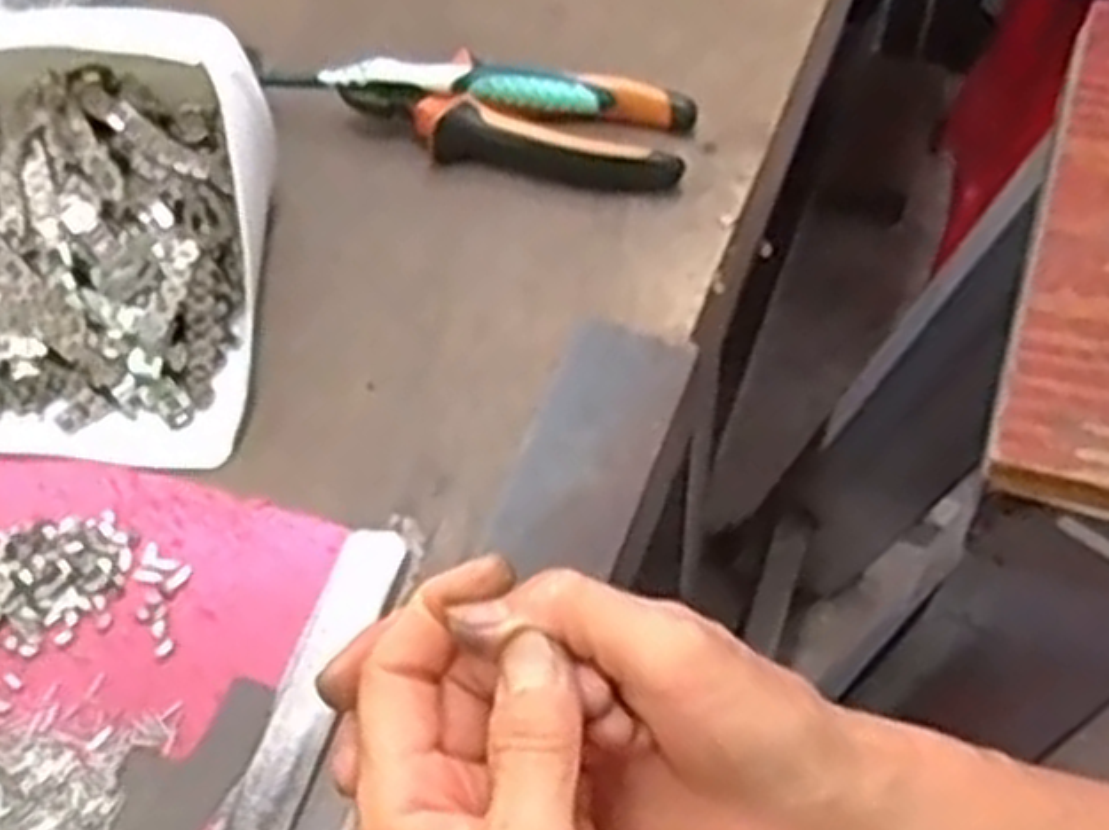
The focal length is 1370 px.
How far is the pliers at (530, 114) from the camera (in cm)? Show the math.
Opposite edges: (325, 71), (691, 133)
Real span parallel to the image plane ≈ 16.1 cm
Span in pixels = √((691 - 325)² + (133 - 71)²) = 371 px
Depth = focal length · real span / span in pixels = 1370 · 16.1 / 371 = 59.5 cm
